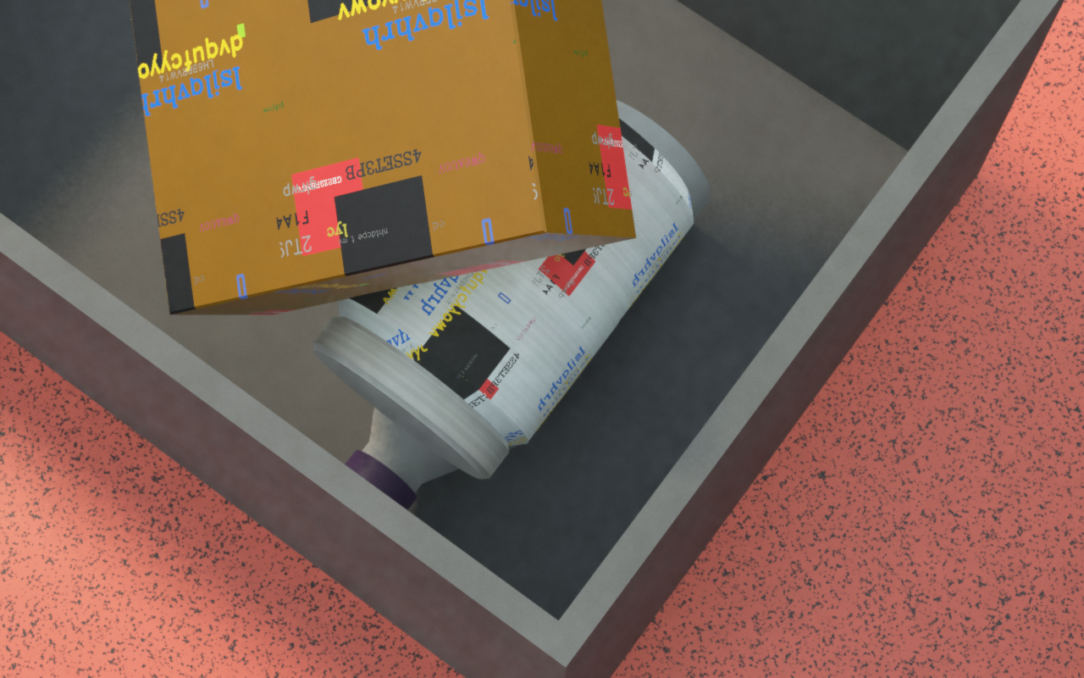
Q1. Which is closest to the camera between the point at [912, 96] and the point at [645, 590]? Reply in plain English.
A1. The point at [645, 590].

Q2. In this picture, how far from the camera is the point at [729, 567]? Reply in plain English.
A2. 0.832 m from the camera.

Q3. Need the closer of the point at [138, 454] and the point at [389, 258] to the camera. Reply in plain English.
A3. It looks like the point at [389, 258] is nearer.

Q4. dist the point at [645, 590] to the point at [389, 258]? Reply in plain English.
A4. I get 0.159 m.

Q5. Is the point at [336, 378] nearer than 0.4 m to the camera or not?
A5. no

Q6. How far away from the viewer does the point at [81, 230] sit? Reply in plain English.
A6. 0.875 m from the camera.

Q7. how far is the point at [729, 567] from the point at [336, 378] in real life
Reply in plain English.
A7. Roughly 0.176 m in a straight line.

